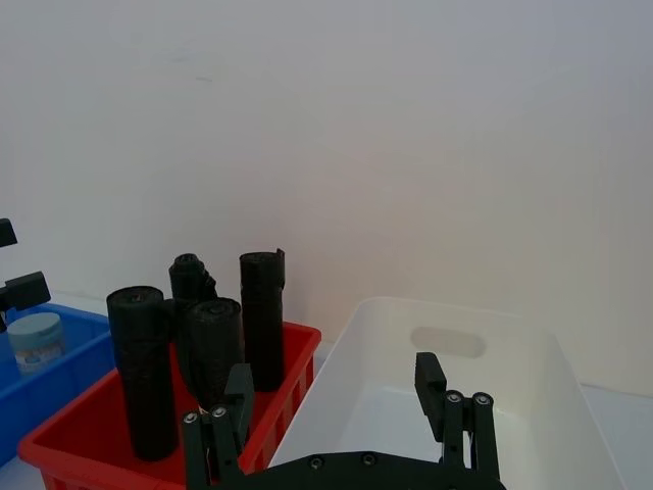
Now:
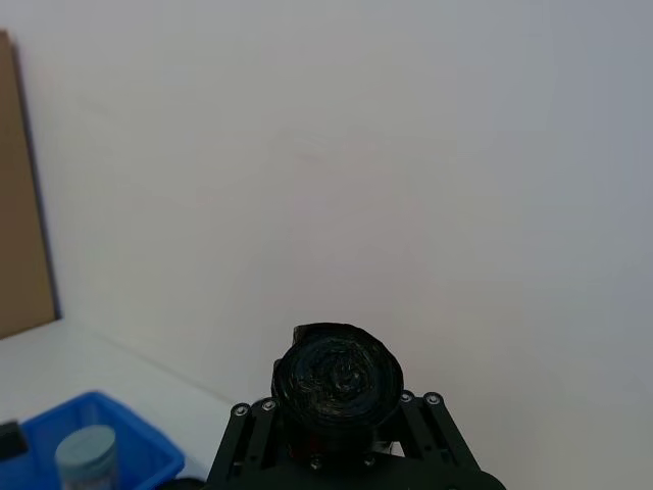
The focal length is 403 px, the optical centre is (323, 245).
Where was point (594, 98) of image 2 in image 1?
[385, 19]
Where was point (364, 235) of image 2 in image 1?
[250, 137]
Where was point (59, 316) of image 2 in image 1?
out of view
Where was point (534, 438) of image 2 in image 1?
[381, 265]
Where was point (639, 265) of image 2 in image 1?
[423, 128]
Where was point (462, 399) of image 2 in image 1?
[333, 250]
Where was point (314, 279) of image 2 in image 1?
[215, 180]
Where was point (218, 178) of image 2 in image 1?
[122, 107]
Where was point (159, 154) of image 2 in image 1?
[60, 91]
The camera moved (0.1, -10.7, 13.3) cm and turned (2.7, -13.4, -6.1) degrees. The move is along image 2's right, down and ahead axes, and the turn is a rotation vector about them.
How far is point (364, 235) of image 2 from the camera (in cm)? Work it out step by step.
Same point in image 1: (250, 137)
Lens distortion: small
Without the rotation = (250, 137) rotated by (-2.7, 13.4, 6.1) degrees = (356, 156)
Parallax in y = 156 - 235 = -79 px
Pixels from centre = 156 - 245 = -89 px
Depth = (focal length * move down - pixels from centre * move ahead) / parallax = (403 * (-10.7) - (-89) * 13.3) / (-79) = (-4312.1 - (-1183.7)) / (-79) = -3128.4 / (-79) = 39.6 cm
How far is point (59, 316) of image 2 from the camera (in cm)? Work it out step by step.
Same point in image 1: out of view, so can't triangulate
Estimated depth ~ 76.4 cm
